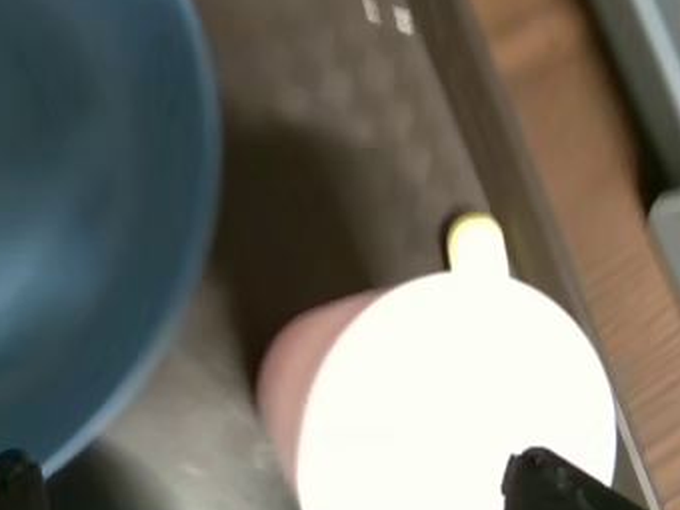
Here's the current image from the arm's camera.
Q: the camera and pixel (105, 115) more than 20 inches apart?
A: No.
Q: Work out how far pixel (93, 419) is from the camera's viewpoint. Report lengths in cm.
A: Estimated at 14.8 centimeters.
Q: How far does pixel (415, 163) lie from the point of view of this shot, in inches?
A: Pixel (415, 163) sits about 9.4 inches away.
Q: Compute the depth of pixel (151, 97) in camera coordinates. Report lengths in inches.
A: Approximately 7.1 inches.
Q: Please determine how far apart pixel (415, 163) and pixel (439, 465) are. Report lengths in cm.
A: Approximately 12.7 centimeters.
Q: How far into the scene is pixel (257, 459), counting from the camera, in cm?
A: Close to 21.4 centimeters.
